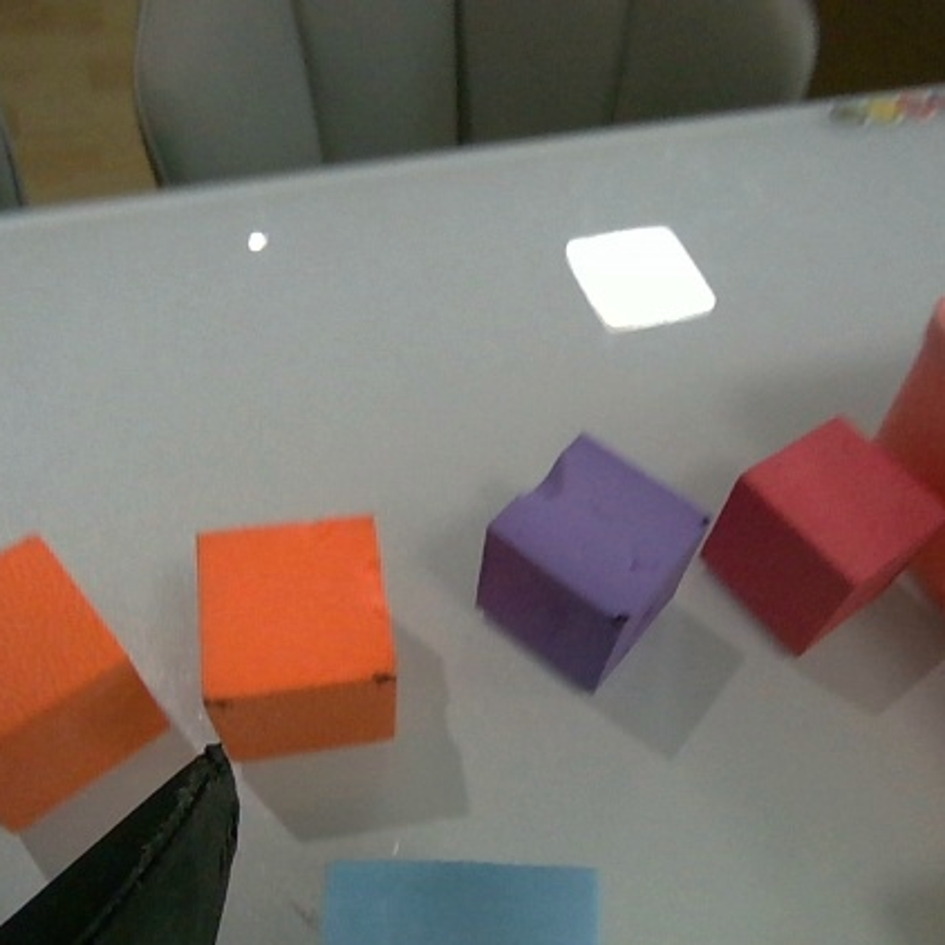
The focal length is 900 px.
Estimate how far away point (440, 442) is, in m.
0.407
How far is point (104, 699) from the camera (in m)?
0.276
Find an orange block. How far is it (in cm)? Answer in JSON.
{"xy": [298, 637], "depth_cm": 27.9}
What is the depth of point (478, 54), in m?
0.676
